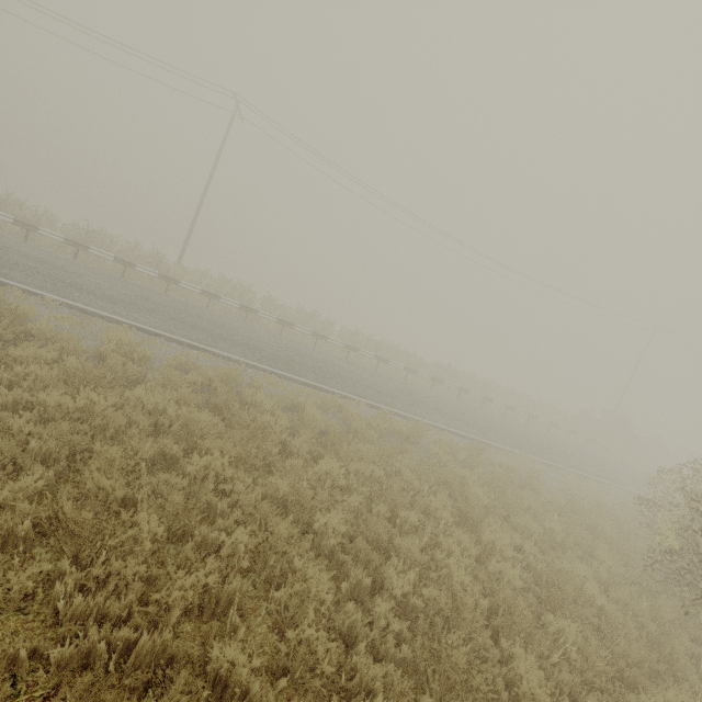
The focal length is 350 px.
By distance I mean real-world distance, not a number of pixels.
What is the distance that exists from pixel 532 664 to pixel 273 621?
300 centimetres

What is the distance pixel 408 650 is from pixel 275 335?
15639 millimetres

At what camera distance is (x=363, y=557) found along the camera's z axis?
4695 mm

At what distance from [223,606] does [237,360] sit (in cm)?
856

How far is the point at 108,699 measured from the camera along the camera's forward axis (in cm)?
268

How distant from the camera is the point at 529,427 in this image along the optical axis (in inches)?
936

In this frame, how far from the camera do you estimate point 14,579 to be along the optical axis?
2838mm

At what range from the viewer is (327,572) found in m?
4.73

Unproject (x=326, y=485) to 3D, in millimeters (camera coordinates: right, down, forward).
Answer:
(-431, 2346, 6129)

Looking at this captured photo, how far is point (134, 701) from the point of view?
2.29 meters

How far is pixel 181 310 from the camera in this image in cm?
1430

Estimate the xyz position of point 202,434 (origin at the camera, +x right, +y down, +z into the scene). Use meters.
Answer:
(-2.55, 1.44, 6.02)

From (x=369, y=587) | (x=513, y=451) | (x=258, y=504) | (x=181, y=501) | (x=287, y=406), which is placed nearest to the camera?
(x=181, y=501)

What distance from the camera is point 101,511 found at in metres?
3.66

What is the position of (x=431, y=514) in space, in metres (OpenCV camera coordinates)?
(1.54, 3.14, 6.71)

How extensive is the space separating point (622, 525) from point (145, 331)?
15498 mm

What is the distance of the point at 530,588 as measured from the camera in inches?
242

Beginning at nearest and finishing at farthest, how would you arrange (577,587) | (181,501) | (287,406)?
(181,501) < (577,587) < (287,406)

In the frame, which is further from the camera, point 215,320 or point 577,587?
point 215,320

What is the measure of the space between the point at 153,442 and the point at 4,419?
1901mm

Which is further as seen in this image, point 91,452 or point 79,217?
point 79,217

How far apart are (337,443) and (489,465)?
22.3 feet

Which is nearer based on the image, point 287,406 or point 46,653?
point 46,653
